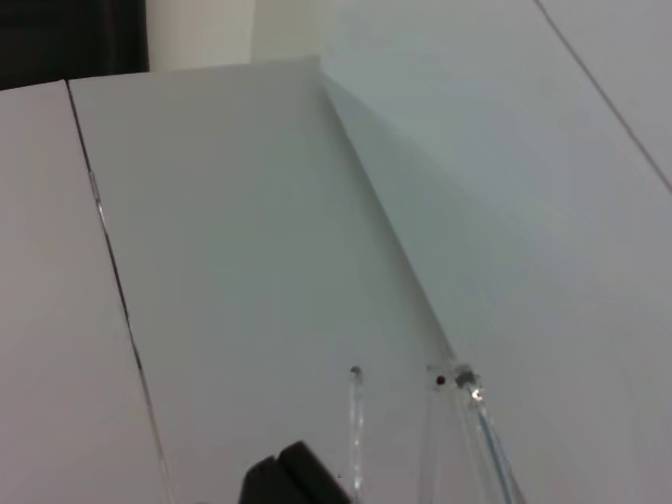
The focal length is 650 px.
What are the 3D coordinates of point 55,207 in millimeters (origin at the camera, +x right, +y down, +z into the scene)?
(-339, -54, 807)

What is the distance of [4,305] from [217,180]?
0.291 metres

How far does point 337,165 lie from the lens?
91.9cm

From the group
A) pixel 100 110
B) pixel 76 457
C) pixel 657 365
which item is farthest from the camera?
pixel 100 110

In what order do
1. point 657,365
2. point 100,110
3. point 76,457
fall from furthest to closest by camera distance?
point 100,110
point 76,457
point 657,365

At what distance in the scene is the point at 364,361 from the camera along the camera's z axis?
76.3 cm

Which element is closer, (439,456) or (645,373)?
(645,373)

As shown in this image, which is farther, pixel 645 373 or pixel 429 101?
pixel 429 101

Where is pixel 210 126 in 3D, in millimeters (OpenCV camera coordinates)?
(-175, -177, 927)

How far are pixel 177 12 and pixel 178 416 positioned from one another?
62.28 inches

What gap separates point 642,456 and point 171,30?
6.338 ft

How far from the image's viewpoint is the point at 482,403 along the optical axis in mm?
761

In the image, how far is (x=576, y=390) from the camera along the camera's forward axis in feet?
1.950

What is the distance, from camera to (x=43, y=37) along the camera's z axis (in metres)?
2.995

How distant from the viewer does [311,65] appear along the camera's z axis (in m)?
1.035

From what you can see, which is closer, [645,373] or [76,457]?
[645,373]

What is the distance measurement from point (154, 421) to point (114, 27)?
7.650ft

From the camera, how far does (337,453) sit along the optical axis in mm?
714

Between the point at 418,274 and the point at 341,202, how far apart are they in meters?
0.145

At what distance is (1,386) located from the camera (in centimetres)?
69.6

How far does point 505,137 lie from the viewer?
59.8cm

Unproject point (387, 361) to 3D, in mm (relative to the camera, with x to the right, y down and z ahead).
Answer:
(60, 129, 768)

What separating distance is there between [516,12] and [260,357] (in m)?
0.443
